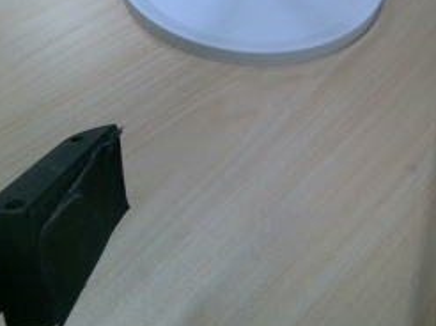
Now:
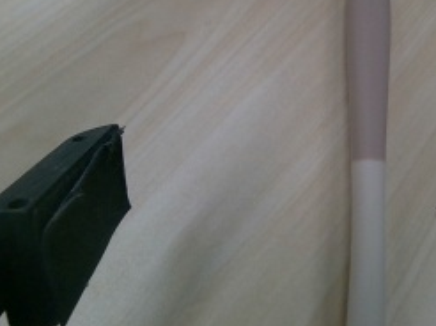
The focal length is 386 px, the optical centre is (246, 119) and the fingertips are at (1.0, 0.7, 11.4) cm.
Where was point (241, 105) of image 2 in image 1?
[307, 178]
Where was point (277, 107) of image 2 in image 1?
[338, 182]
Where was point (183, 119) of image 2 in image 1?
[255, 188]
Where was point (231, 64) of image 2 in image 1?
[297, 141]
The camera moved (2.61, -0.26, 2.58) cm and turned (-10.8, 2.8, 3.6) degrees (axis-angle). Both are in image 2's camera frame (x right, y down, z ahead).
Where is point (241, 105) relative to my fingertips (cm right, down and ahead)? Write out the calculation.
In image 1: (307, 178)
Lens distortion: small
Corrected for the turn = (307, 178) rotated by (10.8, -2.8, -3.6) degrees = (288, 101)
Shift in x = 288 - 241 = 47 px
Pixels from centre = 288 - 246 = 42 px
Depth = (focal length * move right - pixels from centre * move ahead) / shift = (386 * 2.61 - 42 * 2.58) / 47 = (1007.46 - 108.36) / 47 = 899.1 / 47 = 19.1 cm
Right of the camera = (x - centre x) * depth / focal length = (241 - 246) * 19.1 / 386 = -0.2 cm
Down from the camera = (y - centre y) * depth / focal length = (105 - 119) * 19.1 / 386 = -0.7 cm
Offset = (right, down, depth) - fingertips = (-0.2, -0.7, 19.1) - (1.0, 0.7, 11.4) = (-1.2, -1.4, 7.7) cm
Would the fingertips close on that exact spot? no
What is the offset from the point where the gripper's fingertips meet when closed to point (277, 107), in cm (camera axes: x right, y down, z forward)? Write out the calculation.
In image 1: (338, 182)
Lens distortion: small
Corrected for the turn = (338, 182) rotated by (10.8, -2.8, -3.6) degrees = (319, 103)
Shift in x = 319 - 277 = 42 px
Pixels from centre = 319 - 246 = 73 px
Depth = (focal length * move right - pixels from centre * move ahead) / shift = (386 * 2.61 - 73 * 2.58) / 42 = (1007.46 - 188.34) / 42 = 819.12 / 42 = 19.5 cm
Right of the camera = (x - centre x) * depth / focal length = (277 - 246) * 19.5 / 386 = 1.6 cm
Down from the camera = (y - centre y) * depth / focal length = (107 - 119) * 19.5 / 386 = -0.6 cm
Offset = (right, down, depth) - fingertips = (1.6, -0.6, 19.5) - (1.0, 0.7, 11.4) = (0.6, -1.3, 8.1) cm
Would the fingertips close on that exact spot? no
